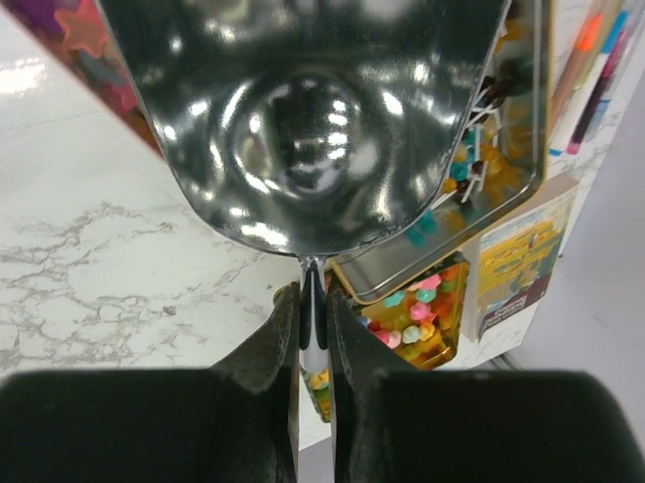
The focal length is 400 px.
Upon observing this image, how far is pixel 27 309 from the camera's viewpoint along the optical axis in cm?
26.1

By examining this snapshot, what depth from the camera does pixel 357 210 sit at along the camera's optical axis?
0.370 feet

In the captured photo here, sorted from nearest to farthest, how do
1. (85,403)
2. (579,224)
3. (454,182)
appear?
(85,403), (454,182), (579,224)

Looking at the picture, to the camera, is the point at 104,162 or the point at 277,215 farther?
the point at 104,162

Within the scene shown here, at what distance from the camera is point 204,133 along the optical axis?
0.10 meters

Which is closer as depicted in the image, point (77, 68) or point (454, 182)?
point (77, 68)

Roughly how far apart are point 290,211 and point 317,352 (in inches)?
1.80

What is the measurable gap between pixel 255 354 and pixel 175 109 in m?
0.06

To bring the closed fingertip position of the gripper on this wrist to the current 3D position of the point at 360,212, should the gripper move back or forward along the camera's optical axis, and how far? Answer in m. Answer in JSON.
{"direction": "back", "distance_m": 0.036}

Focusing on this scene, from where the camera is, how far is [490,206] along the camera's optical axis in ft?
1.08

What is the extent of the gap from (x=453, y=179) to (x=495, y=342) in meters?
0.39

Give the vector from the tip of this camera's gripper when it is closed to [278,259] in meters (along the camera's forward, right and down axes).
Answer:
(0.177, -0.033, -0.007)

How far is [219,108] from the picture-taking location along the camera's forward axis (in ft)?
0.33

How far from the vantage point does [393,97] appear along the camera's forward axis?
100 millimetres

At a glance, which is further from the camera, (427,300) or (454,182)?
(427,300)

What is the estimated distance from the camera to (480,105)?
11.33 inches

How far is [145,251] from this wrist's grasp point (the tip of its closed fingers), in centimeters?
17.1

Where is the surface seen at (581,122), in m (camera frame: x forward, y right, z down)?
(0.368, 0.246, -0.114)

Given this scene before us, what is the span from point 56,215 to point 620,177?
0.52 meters

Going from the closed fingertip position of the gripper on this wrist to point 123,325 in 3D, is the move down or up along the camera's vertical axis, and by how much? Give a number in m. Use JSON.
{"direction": "down", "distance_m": 0.043}

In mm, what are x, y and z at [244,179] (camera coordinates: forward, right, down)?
(108, -21, -17)

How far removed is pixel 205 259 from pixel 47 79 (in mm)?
147

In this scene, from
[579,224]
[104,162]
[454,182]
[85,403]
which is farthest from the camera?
[579,224]

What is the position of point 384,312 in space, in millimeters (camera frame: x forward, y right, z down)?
(426, 69, 75)

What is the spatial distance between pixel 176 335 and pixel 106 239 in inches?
4.39

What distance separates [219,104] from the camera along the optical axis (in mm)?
99

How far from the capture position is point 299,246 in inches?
4.42
